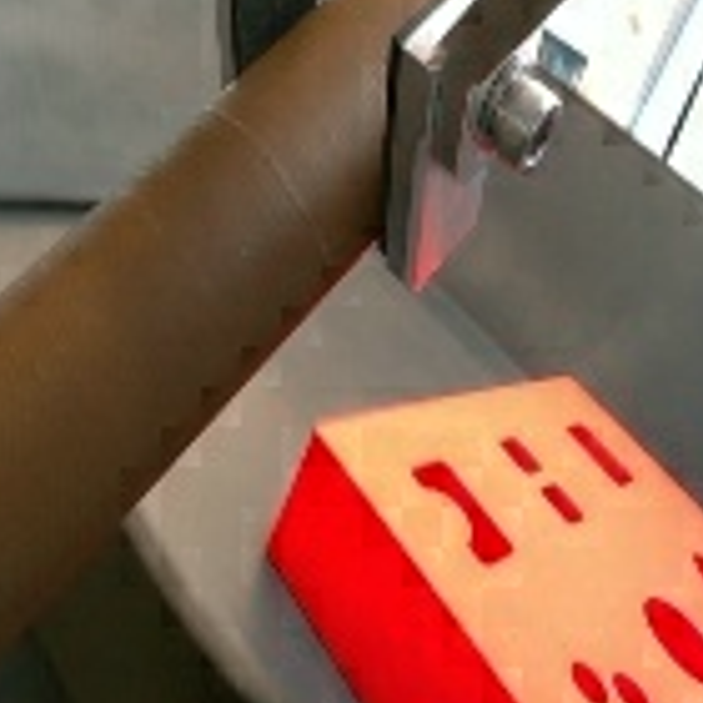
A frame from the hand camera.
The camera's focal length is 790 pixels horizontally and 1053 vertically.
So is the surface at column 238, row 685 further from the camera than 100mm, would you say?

yes

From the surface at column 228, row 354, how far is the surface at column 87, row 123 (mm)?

350mm

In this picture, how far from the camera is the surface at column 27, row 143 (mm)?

398mm

